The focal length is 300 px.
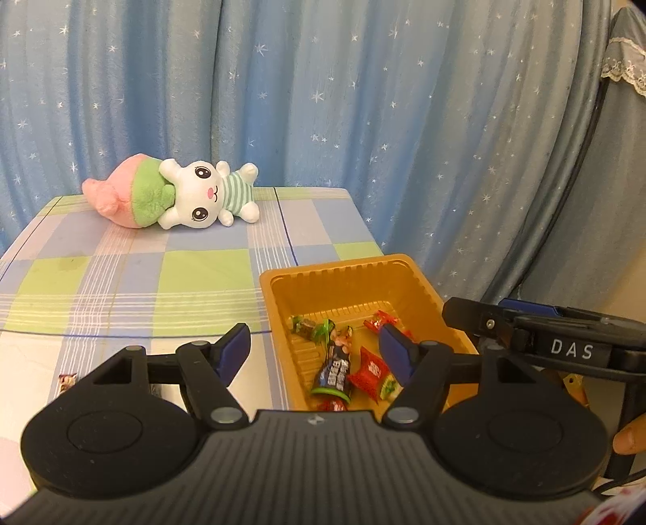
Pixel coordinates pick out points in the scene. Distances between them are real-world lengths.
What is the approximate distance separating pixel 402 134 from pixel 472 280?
764 mm

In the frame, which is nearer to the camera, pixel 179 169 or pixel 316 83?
pixel 179 169

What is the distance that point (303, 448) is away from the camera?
0.051m

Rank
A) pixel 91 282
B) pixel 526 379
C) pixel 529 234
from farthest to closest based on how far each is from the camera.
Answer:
1. pixel 529 234
2. pixel 91 282
3. pixel 526 379

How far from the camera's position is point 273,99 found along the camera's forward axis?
672mm

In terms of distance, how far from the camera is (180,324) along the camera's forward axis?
36.9 centimetres

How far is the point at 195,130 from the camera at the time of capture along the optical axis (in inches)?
23.64

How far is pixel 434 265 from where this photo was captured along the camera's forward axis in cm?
121.3

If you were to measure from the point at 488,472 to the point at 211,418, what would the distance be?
5.9 centimetres

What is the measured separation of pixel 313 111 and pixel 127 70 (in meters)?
0.481

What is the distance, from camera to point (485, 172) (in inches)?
37.29

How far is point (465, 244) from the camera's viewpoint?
114.7 centimetres

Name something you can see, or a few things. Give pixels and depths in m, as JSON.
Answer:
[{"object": "dark bar wrapper", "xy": [335, 364], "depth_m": 0.327}, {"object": "orange plastic tray", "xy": [343, 267], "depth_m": 0.396}, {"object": "white rabbit plush toy", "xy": [182, 198], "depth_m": 0.490}]

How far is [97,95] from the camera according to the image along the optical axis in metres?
0.507

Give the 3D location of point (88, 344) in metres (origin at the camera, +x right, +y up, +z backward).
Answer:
(-0.307, -0.119, -0.311)

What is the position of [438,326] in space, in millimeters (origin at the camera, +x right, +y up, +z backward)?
(154, -88, -350)

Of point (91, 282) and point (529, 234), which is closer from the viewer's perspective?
point (91, 282)

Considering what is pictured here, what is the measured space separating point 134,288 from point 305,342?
0.274 meters
